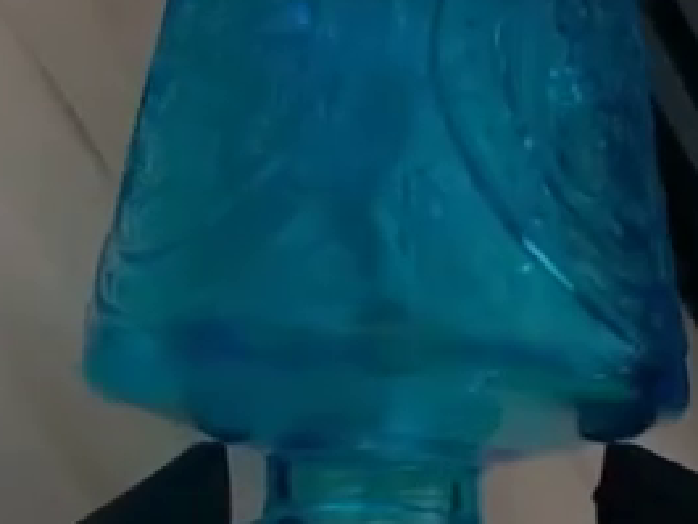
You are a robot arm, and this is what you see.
1. Could you tell me how far apart the spot at <38, 288> and the spot at <467, 340> really are in cm?
Approx. 7.5 cm
2. Depth to the spot at <501, 333>, please. Use cm.
Approx. 8.4 cm
3. does the spot at <109, 512> exceed 11 cm in distance from the camera
No
4. What's the z-distance of the spot at <19, 462> from the camera in cm?
Approx. 12.5 cm
5. If I drew a straight line from the spot at <109, 512> to the spot at <64, 298>, how long would it be in cm?
Approx. 5.6 cm
6. Work out which of the spot at <38, 288> and the spot at <425, 380> is closer to the camera.
The spot at <425, 380>
